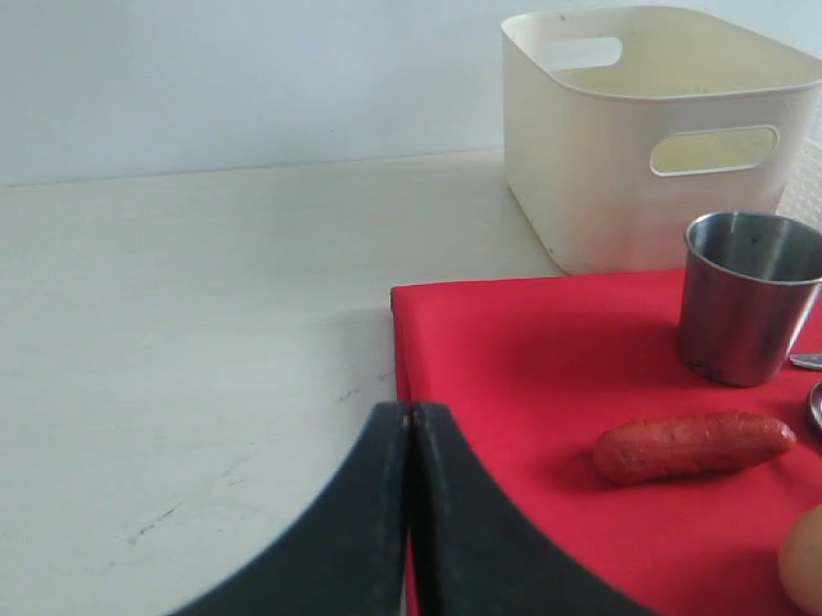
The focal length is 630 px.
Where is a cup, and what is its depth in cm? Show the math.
Pixel: (748, 295)
Opposite edges: (746, 387), (756, 214)
Size in the image = √((756 - 746)² + (387 - 214)²) = 173 px
Actual size ≈ 10.3 cm
Depth = focal length × actual size / size in the image = 630 × 10.3 / 173 = 37.5 cm
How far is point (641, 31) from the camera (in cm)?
60.1
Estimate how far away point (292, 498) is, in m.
0.331
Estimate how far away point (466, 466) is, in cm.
9.0
